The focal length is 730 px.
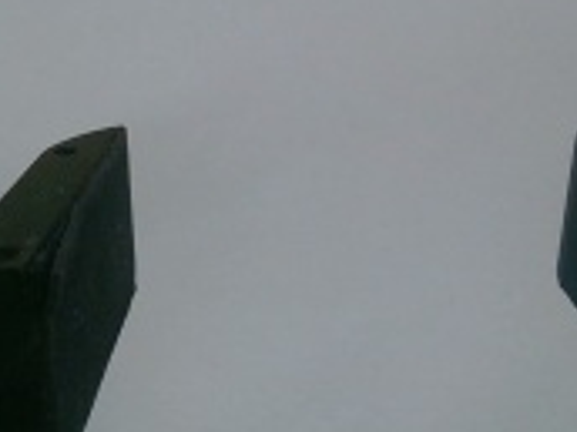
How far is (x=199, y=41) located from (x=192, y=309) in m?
0.11

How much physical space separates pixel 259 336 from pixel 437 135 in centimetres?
11.7

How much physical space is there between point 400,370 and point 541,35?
187 millimetres

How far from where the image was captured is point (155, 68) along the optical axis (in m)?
0.28

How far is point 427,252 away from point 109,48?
146 millimetres

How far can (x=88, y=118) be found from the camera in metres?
0.27

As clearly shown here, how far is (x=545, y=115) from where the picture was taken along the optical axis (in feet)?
1.06

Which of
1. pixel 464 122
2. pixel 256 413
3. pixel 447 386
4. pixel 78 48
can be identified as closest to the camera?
pixel 256 413

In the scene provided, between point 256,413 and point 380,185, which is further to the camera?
point 380,185

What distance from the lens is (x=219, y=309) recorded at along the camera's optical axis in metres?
0.24

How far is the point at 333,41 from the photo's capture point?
12.19 inches

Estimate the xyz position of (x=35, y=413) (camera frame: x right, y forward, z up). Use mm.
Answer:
(-26, 74, -20)

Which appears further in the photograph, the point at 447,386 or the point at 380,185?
the point at 380,185

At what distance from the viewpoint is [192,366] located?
0.770 ft

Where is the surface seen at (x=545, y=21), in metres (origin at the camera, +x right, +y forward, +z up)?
(0.124, 0.349, 0.095)

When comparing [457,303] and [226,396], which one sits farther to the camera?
[457,303]

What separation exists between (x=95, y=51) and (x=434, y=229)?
14.8 centimetres

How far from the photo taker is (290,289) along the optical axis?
0.25 m

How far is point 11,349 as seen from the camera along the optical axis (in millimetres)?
72

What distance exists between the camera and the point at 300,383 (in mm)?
241

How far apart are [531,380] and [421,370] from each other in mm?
42

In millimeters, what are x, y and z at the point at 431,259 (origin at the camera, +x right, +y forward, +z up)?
(53, 274, -16)

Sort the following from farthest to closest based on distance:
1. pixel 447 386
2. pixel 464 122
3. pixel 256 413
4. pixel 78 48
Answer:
pixel 464 122
pixel 78 48
pixel 447 386
pixel 256 413
